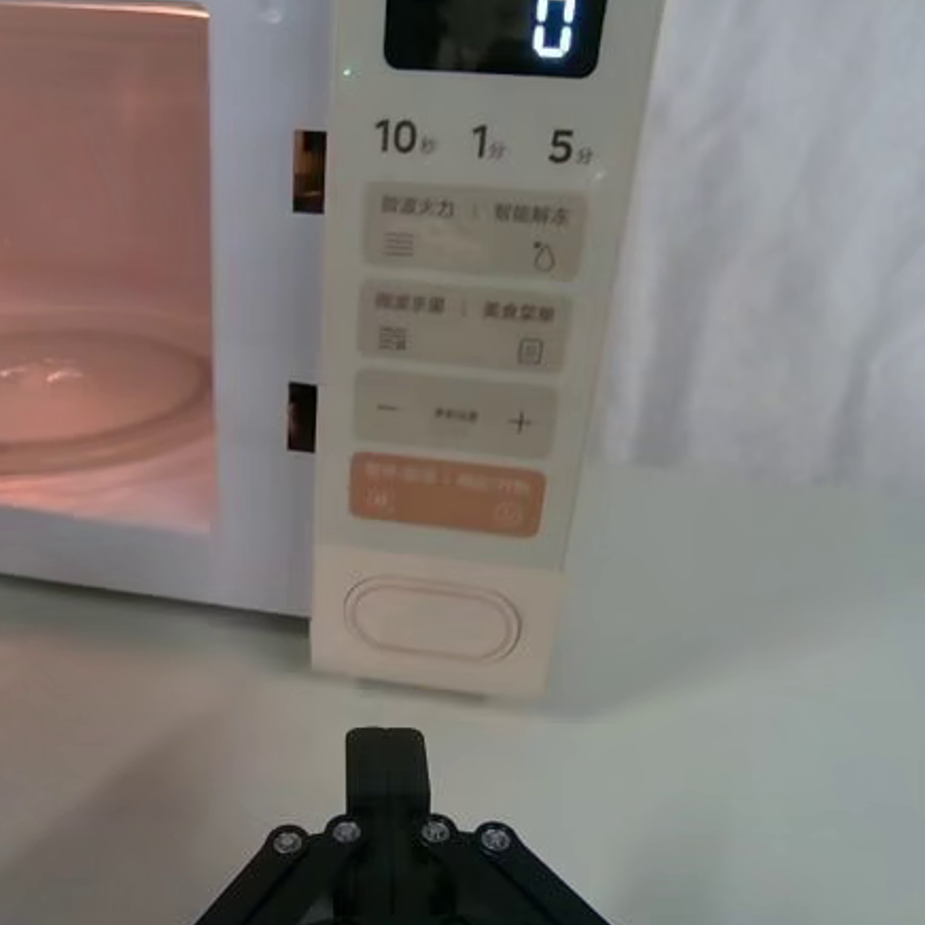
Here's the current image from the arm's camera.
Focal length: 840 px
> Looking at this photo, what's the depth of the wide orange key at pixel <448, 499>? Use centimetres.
25.6 cm
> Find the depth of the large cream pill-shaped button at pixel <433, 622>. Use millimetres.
275 mm
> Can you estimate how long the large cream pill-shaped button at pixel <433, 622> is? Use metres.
0.058 m
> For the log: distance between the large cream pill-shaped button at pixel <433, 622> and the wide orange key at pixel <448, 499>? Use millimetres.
46 mm
